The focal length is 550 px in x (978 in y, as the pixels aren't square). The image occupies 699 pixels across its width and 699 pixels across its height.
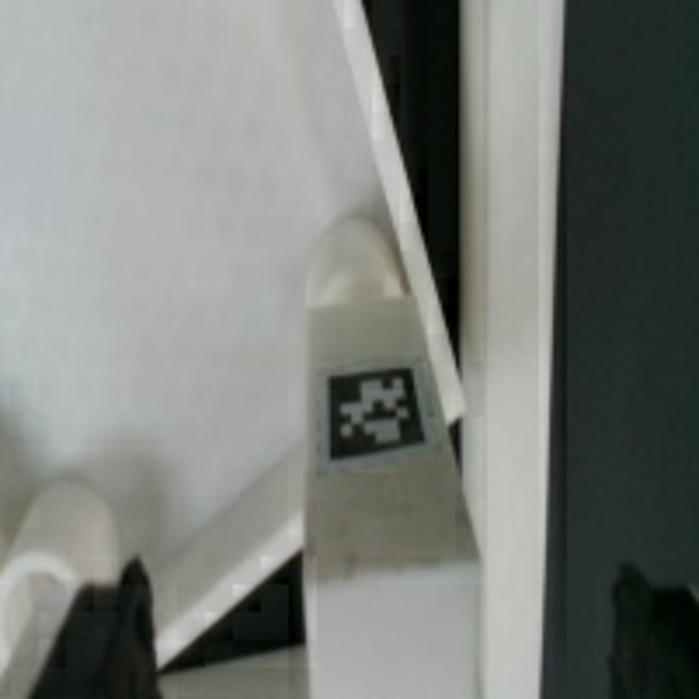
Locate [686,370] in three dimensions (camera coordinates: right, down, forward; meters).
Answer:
(0.127, 0.004, 0.207)

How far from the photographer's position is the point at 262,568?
172 millimetres

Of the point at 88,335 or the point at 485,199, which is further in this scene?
the point at 88,335

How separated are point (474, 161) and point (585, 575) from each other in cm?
12.1

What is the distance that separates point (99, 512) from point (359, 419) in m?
0.108

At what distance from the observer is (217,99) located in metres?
0.165

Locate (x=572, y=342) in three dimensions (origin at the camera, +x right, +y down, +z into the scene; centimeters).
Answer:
(8.0, -0.1, 19.9)

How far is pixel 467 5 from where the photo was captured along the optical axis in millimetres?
158

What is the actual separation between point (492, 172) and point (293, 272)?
65 mm

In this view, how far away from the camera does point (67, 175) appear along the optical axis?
0.166 m

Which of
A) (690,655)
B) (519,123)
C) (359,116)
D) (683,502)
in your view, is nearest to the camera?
(690,655)

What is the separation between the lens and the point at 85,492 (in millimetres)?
182

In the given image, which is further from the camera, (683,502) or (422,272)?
(683,502)

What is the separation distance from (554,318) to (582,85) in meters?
0.046

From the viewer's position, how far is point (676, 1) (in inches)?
6.87

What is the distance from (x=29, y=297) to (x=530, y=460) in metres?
0.160

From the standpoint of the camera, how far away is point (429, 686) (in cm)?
9.8

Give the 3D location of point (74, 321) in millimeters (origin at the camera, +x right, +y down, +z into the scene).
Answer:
(-87, -5, 176)

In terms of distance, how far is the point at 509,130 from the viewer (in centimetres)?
14.9

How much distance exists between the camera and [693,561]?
22.8 centimetres

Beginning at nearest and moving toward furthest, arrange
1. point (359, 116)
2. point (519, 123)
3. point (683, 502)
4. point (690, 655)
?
point (690, 655)
point (519, 123)
point (359, 116)
point (683, 502)
